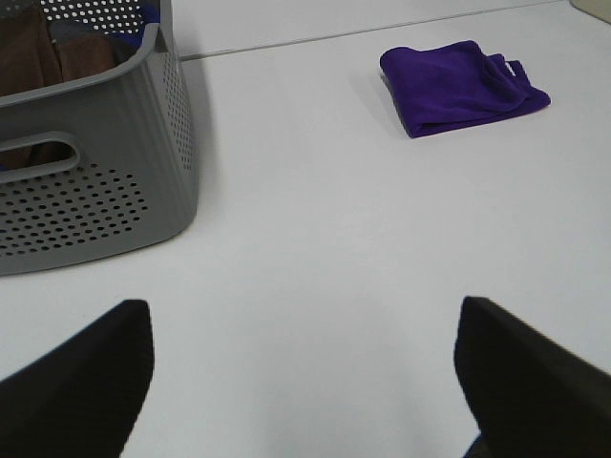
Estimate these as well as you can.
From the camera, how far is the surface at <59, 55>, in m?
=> The depth is 0.481 m.
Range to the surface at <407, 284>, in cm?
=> The depth is 41.3 cm.
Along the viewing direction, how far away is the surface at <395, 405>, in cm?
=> It's roughly 34.8 cm from the lens.
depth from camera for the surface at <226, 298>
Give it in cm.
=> Roughly 41.5 cm.
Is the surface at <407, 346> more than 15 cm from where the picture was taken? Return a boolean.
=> True
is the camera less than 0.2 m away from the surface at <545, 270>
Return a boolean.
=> False
